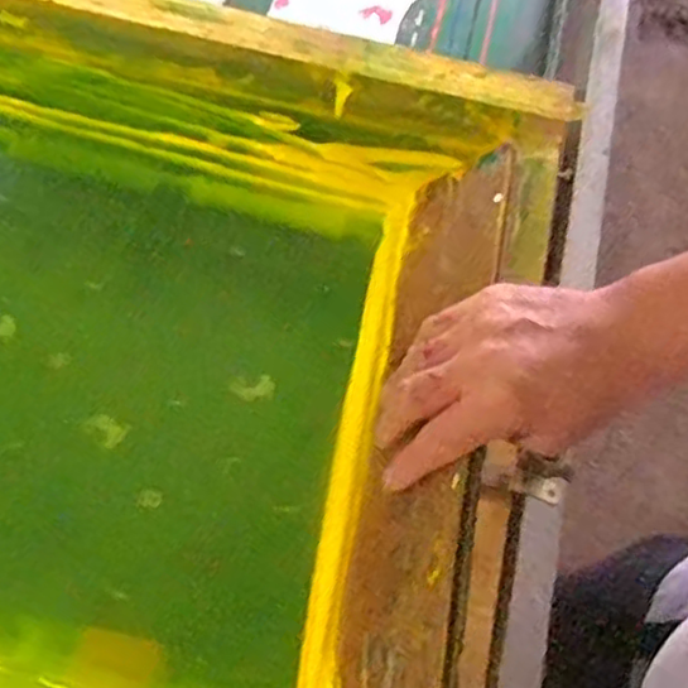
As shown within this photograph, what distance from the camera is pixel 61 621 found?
49.1 centimetres

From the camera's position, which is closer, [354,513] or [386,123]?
[354,513]

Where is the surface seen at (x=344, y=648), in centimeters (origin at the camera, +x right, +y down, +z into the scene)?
(0.0, 17.3, 45.7)

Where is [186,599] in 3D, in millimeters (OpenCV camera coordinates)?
(-97, 157, 501)

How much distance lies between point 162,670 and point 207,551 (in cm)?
7.5

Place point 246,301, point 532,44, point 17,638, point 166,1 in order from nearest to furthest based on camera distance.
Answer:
point 17,638 < point 246,301 < point 166,1 < point 532,44

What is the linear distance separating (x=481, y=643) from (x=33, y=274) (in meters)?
0.397

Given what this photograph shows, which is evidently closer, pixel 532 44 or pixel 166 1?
pixel 166 1

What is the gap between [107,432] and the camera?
1.788ft

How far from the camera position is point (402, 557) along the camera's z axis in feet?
1.451

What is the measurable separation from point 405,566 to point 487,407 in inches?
3.86

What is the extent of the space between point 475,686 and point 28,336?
0.374 metres

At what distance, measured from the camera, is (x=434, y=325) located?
47.9 centimetres

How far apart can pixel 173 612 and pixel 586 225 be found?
0.434 meters

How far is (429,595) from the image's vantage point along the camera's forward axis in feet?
1.354

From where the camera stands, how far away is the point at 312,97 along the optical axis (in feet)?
2.174

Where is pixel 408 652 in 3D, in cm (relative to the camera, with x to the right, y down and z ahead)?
(3.3, 15.7, 41.0)

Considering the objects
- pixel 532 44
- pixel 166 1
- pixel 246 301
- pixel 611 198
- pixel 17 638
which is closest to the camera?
pixel 17 638

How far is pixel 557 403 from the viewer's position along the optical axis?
429 mm

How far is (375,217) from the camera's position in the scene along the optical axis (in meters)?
0.629

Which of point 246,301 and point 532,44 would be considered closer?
point 246,301

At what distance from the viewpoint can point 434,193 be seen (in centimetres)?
58.8

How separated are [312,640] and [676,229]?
1.526 m
